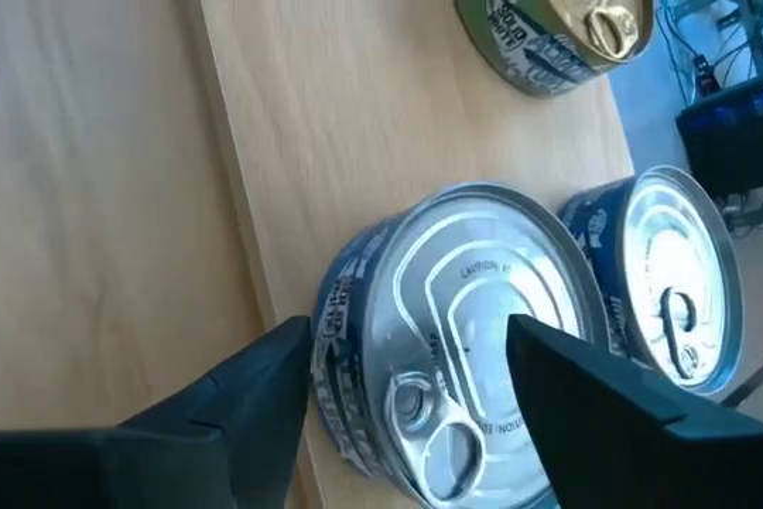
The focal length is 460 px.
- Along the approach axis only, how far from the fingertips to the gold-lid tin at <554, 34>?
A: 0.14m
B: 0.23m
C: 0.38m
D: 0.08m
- D: 0.08m
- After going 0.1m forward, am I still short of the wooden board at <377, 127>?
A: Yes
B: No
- B: No
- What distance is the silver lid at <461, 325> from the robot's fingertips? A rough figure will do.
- 0.01m
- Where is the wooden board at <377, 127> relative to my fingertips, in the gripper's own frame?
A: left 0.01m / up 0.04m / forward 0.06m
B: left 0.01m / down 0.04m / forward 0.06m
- A: left 0.01m / up 0.04m / forward 0.06m
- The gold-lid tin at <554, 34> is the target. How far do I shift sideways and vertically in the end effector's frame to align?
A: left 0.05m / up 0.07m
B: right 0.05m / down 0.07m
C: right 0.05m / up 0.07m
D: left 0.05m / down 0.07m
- C: right 0.05m / up 0.07m
